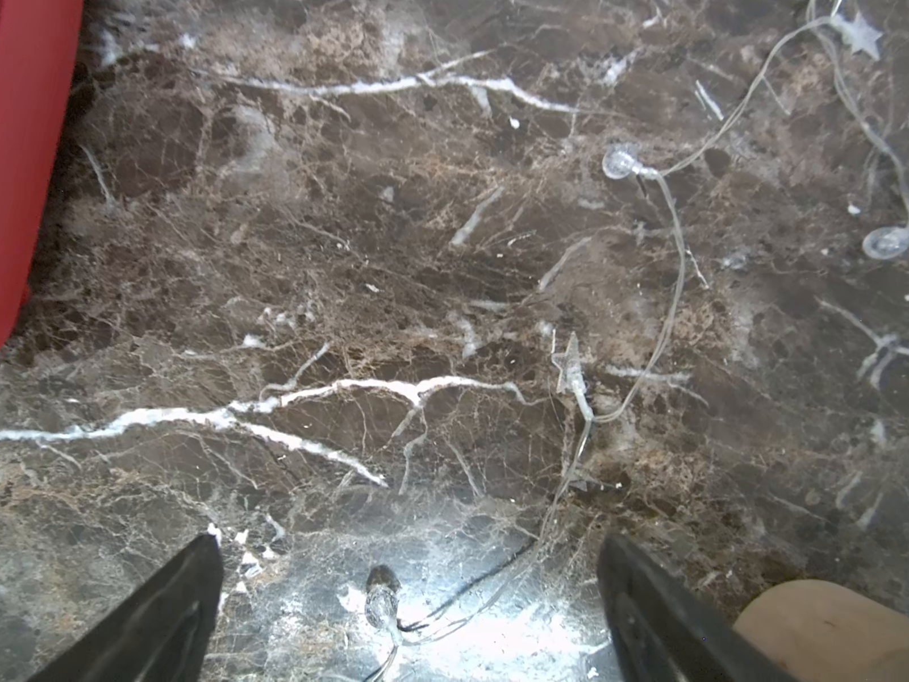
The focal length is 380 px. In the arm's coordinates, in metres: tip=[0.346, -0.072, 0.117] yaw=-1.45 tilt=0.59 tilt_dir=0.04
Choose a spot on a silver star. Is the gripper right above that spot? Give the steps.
Silver star: at (858, 29)
Where the gripper would land: (397, 469)
Gap right in the picture ≈ 0.282 m
Gap up in the picture ≈ 0.243 m
Picture right, in the arm's axes = (cos(yaw), sin(yaw)) = (cos(-1.45), sin(-1.45)) = (0.121, -0.993)
Picture up, in the arm's axes = (-sin(yaw), cos(yaw)) = (0.993, 0.121)
Move = gap right × picture right + gap up × picture up = 0.282 × (0.121, -0.993) + 0.243 × (0.993, 0.121) = (0.275, -0.251) m
New position = tip + move = (0.346, -0.072) + (0.275, -0.251) = (0.621, -0.323) m
Length of the move = √(0.275² + (-0.251)²) = 0.372 m
Lined up (within 0.02 m)? 0.372 ≥ 0.02, so no
